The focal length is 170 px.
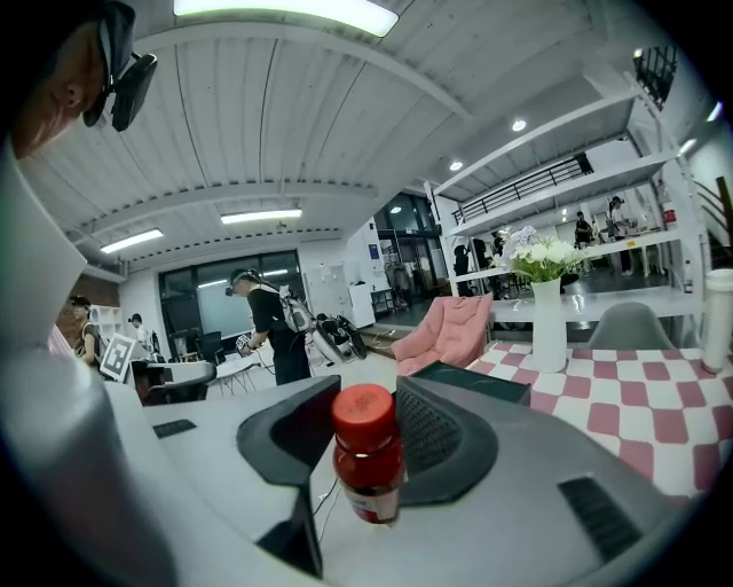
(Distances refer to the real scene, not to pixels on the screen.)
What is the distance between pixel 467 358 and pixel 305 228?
415.7 centimetres

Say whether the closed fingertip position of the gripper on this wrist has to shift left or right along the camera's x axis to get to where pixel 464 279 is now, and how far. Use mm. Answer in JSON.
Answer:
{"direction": "right", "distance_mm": 851}

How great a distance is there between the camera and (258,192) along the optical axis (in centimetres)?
194.3

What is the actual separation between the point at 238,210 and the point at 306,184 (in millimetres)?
1299

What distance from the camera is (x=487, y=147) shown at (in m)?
4.008

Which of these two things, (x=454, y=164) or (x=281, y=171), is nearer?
(x=281, y=171)

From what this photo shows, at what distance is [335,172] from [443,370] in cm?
280.3

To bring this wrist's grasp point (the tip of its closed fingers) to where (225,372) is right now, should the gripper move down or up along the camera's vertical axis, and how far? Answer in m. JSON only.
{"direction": "down", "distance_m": 0.707}

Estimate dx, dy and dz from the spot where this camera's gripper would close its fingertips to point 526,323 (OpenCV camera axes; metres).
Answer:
(1.675, 0.290, 1.331)

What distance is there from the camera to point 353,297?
4.085 metres

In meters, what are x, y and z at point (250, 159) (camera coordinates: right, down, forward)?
(-1.408, -1.564, 1.512)

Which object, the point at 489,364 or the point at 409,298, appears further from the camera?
the point at 409,298

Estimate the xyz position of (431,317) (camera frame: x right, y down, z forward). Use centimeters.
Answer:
(59.0, 24.1, 156.8)

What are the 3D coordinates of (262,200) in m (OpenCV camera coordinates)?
(-1.720, -1.485, 2.354)

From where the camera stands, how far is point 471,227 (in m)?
1.312

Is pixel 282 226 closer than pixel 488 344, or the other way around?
pixel 488 344

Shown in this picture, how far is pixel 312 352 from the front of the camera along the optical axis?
3.643 metres

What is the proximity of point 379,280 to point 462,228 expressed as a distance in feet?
12.216

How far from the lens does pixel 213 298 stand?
10.482 feet

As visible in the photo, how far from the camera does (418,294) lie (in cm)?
584.3

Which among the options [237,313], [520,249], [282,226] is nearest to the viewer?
[520,249]

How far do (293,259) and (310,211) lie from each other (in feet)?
4.846

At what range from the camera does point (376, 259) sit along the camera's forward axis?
5074 mm

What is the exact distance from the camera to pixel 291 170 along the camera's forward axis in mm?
1944

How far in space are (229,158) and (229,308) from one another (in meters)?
3.201

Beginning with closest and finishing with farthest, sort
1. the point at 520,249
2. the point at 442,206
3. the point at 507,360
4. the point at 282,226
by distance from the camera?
the point at 520,249, the point at 507,360, the point at 282,226, the point at 442,206

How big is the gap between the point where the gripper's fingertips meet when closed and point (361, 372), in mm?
2518
